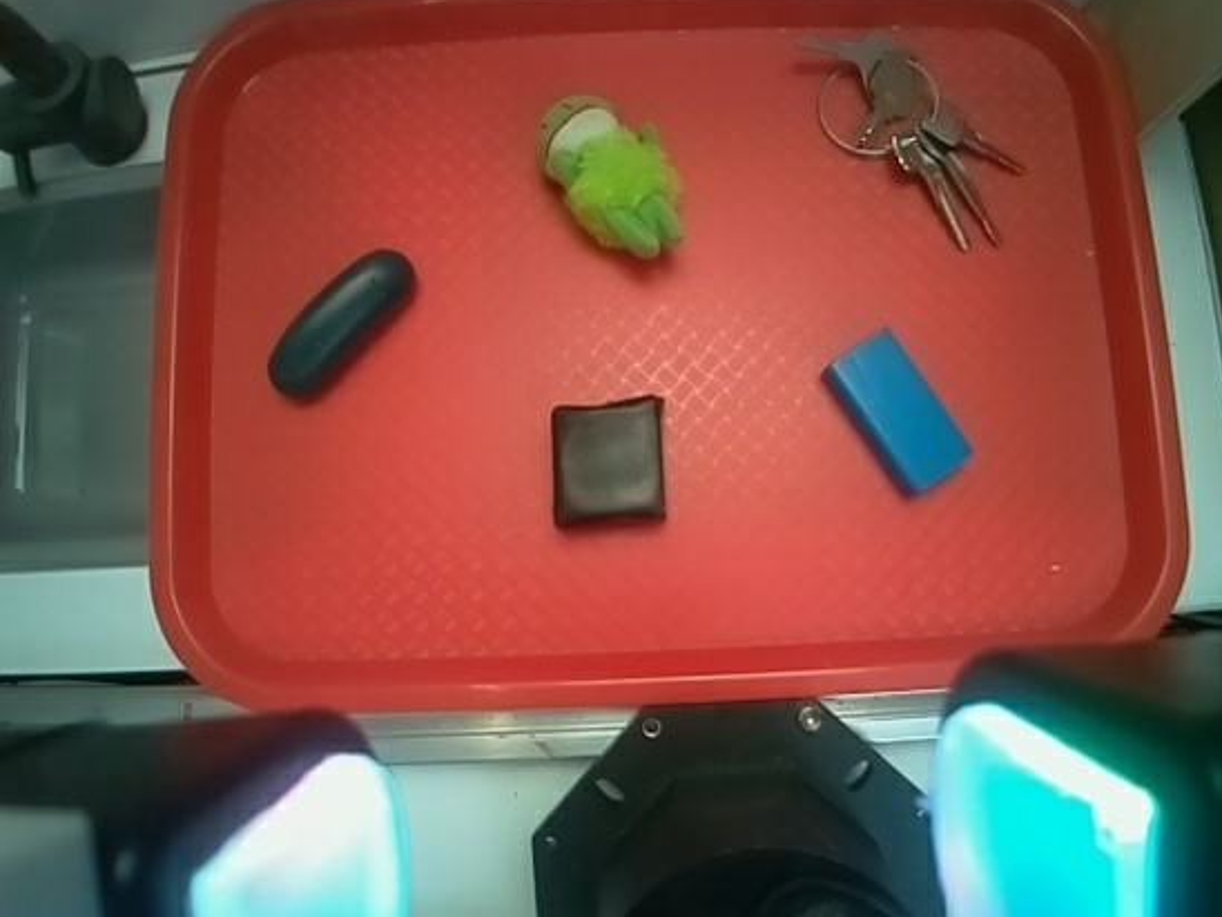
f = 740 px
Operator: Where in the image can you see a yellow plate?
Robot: not in frame
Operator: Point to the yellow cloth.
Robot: no yellow cloth visible
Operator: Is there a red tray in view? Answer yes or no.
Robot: yes
